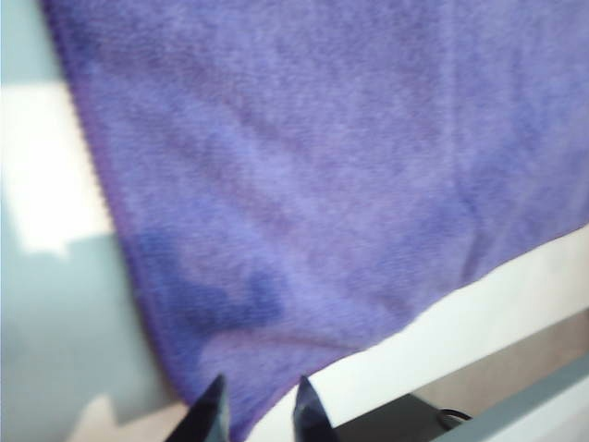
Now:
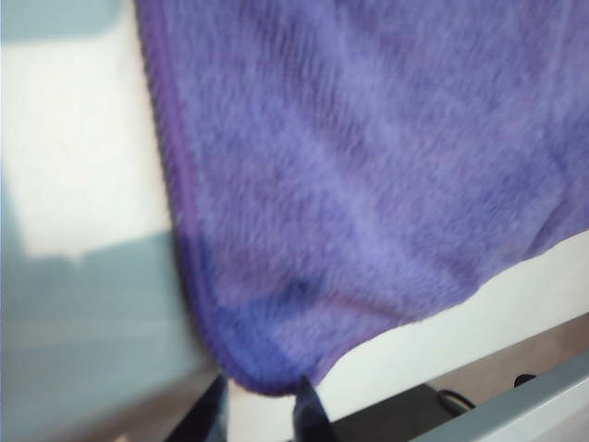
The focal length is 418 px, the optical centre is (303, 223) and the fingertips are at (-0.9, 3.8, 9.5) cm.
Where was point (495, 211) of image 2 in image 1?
[416, 252]
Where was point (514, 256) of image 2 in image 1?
[448, 286]
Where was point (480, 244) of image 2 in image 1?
[404, 281]
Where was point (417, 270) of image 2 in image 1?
[352, 308]
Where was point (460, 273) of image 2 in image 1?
[393, 306]
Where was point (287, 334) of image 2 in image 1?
[244, 371]
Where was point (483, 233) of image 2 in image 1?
[406, 271]
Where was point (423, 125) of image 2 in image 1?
[337, 194]
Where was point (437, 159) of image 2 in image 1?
[356, 217]
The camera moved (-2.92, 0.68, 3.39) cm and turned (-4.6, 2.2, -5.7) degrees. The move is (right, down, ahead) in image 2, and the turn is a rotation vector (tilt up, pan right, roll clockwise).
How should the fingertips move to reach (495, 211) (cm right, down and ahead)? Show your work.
Match in image 1: (416, 252)
Lens distortion: small
With the camera's turn undone = (416, 252) rotated by (4.6, -2.2, 5.7) degrees = (397, 228)
Shift in x = 397 - 495 = -98 px
Pixels from centre = 397 - 303 = 94 px
Depth = (focal length · move right - pixels from centre · move ahead) / shift = (418 · (-2.92) - 94 · 3.39) / (-98) = (-1220.56 - 318.66) / (-98) = -1539.22 / (-98) = 15.7 cm
Right of the camera = (x - centre x) · depth / focal length = (495 - 303) · 15.7 / 418 = 7.2 cm
Down from the camera = (y - centre y) · depth / focal length = (211 - 223) · 15.7 / 418 = -0.5 cm
From the fingertips = (right, down, depth) - fingertips = (7.2, -0.5, 15.7) - (-0.9, 3.8, 9.5) = (8.1, -4.3, 6.2) cm
Between the fingers? no
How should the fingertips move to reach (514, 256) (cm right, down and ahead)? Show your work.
Match in image 1: (448, 286)
Lens distortion: small
With the camera's turn undone = (448, 286) rotated by (4.6, -2.2, 5.7) degrees = (424, 264)
Shift in x = 424 - 514 = -90 px
Pixels from centre = 424 - 303 = 121 px
Depth = (focal length · move right - pixels from centre · move ahead) / shift = (418 · (-2.92) - 121 · 3.39) / (-90) = (-1220.56 - 410.19) / (-90) = -1630.75 / (-90) = 18.1 cm
Right of the camera = (x - centre x) · depth / focal length = (514 - 303) · 18.1 / 418 = 9.1 cm
Down from the camera = (y - centre y) · depth / focal length = (256 - 223) · 18.1 / 418 = 1.4 cm
From the fingertips = (right, down, depth) - fingertips = (9.1, 1.4, 18.1) - (-0.9, 3.8, 9.5) = (10.0, -2.4, 8.6) cm
Between the fingers? no
